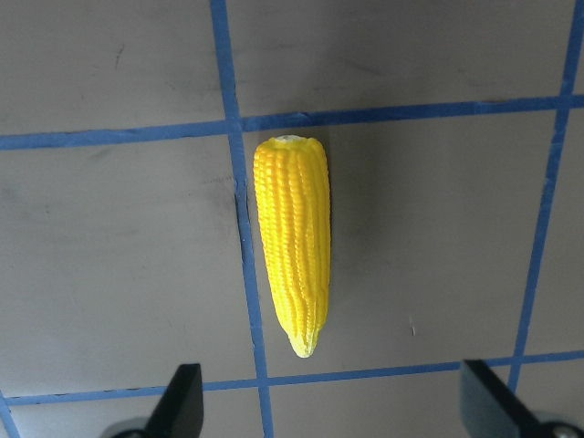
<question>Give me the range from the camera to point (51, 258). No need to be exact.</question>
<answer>33 centimetres</answer>
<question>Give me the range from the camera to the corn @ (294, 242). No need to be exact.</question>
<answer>29 centimetres</answer>
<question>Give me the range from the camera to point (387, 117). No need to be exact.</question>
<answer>30 centimetres</answer>
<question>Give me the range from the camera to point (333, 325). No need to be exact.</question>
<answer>37 centimetres</answer>
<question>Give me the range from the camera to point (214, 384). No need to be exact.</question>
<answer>39 centimetres</answer>
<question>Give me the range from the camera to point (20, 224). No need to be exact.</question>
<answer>32 centimetres</answer>
